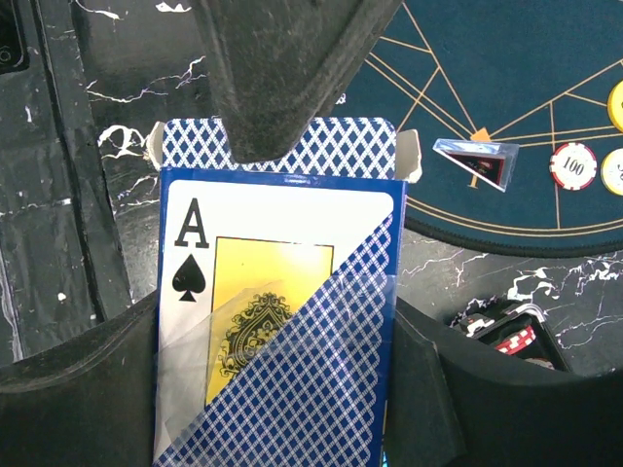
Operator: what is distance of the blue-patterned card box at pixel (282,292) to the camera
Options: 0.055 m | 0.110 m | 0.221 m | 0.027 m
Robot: 0.110 m
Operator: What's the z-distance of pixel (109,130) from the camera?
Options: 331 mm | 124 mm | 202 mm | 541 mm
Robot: 331 mm
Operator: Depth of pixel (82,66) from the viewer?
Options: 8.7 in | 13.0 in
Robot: 13.0 in
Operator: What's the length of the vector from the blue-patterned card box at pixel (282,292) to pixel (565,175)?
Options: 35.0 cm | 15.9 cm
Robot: 35.0 cm
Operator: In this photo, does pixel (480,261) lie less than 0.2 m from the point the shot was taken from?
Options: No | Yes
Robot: No
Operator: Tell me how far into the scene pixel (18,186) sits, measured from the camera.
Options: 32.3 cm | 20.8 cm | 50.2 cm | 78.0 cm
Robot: 32.3 cm
